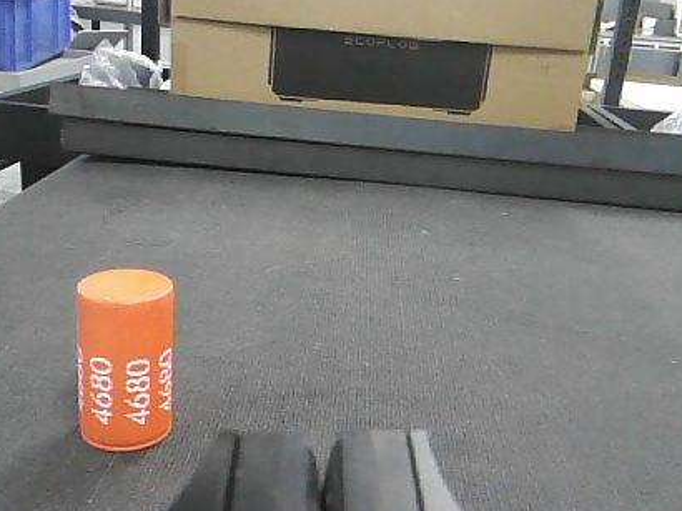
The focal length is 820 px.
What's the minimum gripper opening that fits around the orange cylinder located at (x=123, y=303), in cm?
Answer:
Roughly 4.3 centimetres.
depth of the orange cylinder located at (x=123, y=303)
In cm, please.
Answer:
Roughly 36.9 centimetres.
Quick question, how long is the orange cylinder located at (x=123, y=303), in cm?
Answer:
Roughly 8.6 centimetres.
